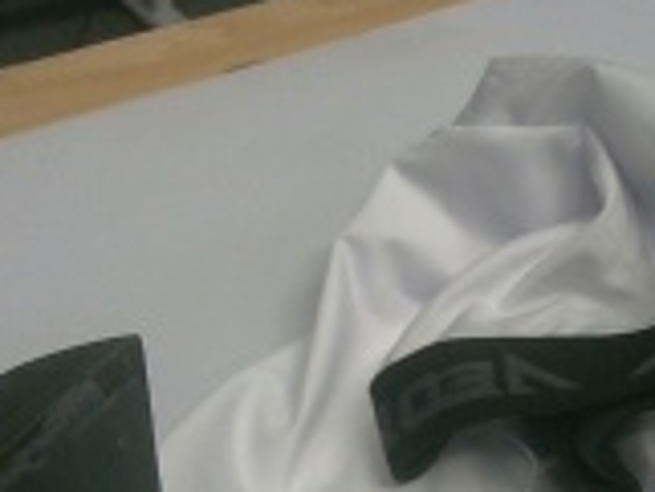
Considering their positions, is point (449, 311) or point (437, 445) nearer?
point (437, 445)

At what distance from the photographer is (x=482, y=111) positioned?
1.033 ft

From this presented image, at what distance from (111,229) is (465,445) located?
168 millimetres

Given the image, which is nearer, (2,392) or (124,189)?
(2,392)

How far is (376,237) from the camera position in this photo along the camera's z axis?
306 millimetres

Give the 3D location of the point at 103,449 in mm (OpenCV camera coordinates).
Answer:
(-19, 18, 80)

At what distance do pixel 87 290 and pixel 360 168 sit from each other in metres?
0.126

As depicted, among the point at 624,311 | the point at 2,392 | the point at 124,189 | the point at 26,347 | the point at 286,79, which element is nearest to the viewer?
the point at 2,392

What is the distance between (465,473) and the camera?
0.259 meters

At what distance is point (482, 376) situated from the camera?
23.3 centimetres

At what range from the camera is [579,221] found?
281mm

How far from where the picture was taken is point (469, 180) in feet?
1.010

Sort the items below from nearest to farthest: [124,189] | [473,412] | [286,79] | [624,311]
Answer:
1. [473,412]
2. [624,311]
3. [124,189]
4. [286,79]

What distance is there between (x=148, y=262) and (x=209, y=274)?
2.3 cm

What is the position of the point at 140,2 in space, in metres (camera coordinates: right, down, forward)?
(-0.347, -0.468, 1.886)

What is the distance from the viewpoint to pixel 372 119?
1.410ft

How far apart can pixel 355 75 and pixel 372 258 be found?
183 mm

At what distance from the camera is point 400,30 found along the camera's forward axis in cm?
50.8

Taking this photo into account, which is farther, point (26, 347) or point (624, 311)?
point (26, 347)

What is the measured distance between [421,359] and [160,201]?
0.162 meters

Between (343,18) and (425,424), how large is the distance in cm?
37.9

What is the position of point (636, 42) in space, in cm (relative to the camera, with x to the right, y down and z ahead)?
(17.9, -11.9, 50.3)

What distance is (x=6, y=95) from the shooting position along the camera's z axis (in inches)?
19.04
